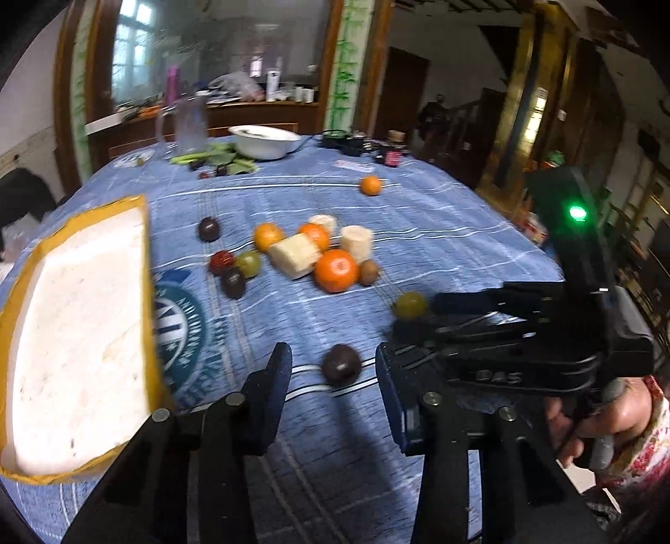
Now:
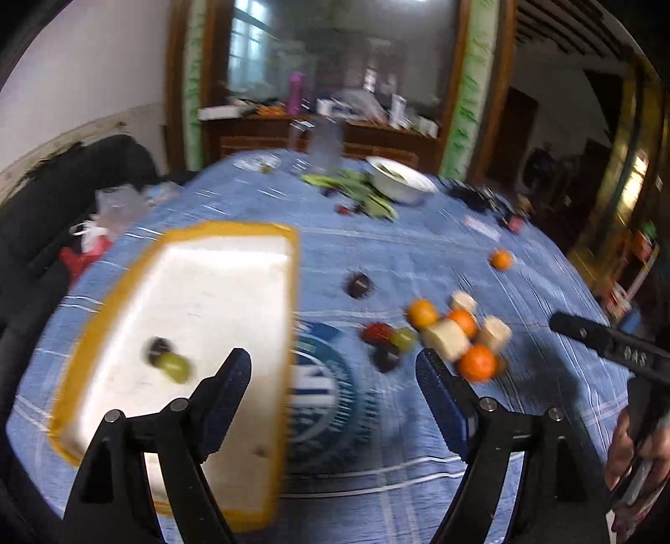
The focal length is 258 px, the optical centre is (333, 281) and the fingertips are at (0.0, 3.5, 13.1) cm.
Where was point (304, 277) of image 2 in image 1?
[161, 238]
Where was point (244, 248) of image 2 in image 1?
[108, 229]
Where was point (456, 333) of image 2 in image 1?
[304, 244]
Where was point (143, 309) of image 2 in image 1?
[34, 315]
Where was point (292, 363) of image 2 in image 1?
[151, 310]
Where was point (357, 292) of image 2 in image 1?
[208, 235]
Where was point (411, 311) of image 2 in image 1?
[256, 237]
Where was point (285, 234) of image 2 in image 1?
[136, 204]
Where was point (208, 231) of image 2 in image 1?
[74, 226]
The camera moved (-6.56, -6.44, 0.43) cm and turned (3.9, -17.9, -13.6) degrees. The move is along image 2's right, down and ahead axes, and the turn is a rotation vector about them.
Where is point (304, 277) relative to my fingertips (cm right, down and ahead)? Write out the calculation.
In image 1: (161, 238)
Lens distortion: too large to triangulate
Depth ≈ 29.8 cm
Right of the camera = (x - centre x) * depth / focal length = (304 - 333) * 29.8 / 258 = -3.3 cm
Down from the camera = (y - centre y) * depth / focal length = (277 - 281) * 29.8 / 258 = -0.5 cm
From the fingertips = (right, down, depth) - fingertips = (-3.3, -0.5, 29.8) - (0.0, 3.5, 13.1) = (-3.3, -4.0, 16.7) cm
Is that point where the fingertips would close? no
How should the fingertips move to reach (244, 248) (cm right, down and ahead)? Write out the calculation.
In image 1: (108, 229)
Lens distortion: too large to triangulate
Depth ≈ 30.8 cm
Right of the camera ≈ -11.1 cm
Down from the camera ≈ -4.2 cm
From the fingertips = (right, down, depth) - fingertips = (-11.1, -4.2, 30.8) - (0.0, 3.5, 13.1) = (-11.1, -7.7, 17.7) cm
Is that point where the fingertips would close? no
